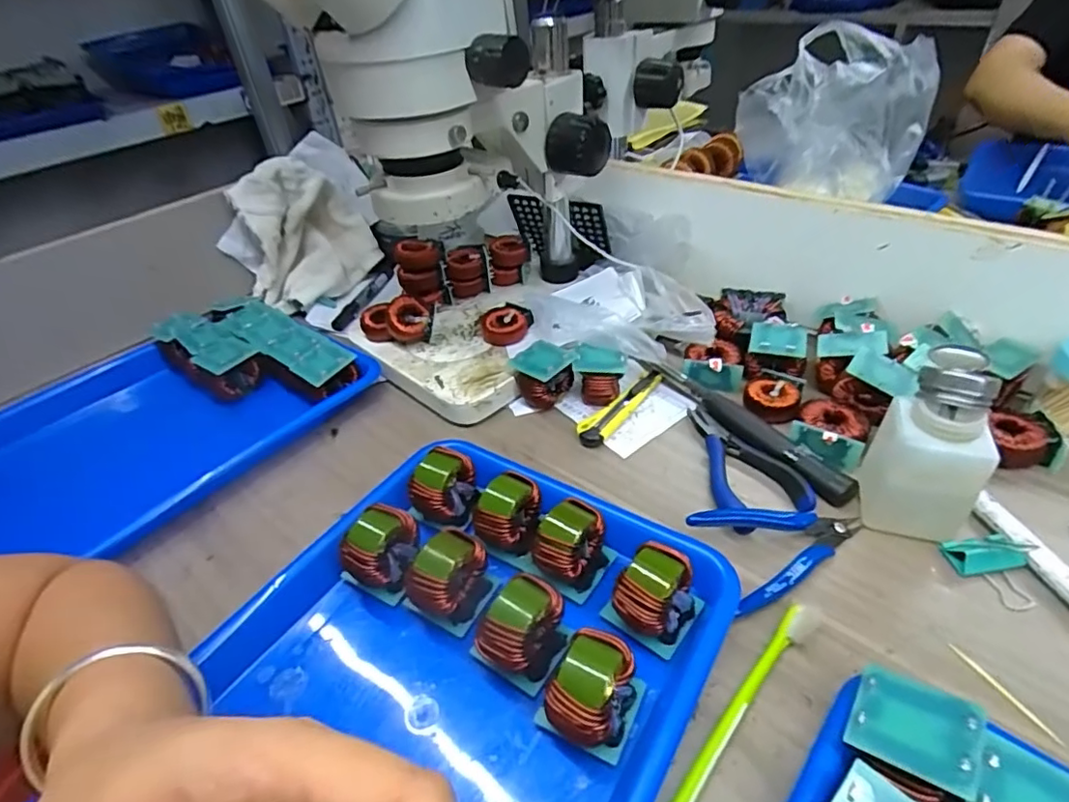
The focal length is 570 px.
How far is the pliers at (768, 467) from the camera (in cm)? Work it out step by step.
Edge pixels: (686, 517), (817, 517)
Real size parallel to the image plane ≈ 10.1 cm
Size in pixels = 817 - 686 = 131 px
Distance = focal length × real size / size in pixels = 570 × 10.1 / 131 = 43.9 cm
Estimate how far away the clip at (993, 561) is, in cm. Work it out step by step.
Edge pixels: (939, 546), (1034, 546)
Real size parallel to the image plane ≈ 5.8 cm
Size in pixels = 1034 - 939 = 95 px
Distance = focal length × real size / size in pixels = 570 × 5.8 / 95 = 34.8 cm
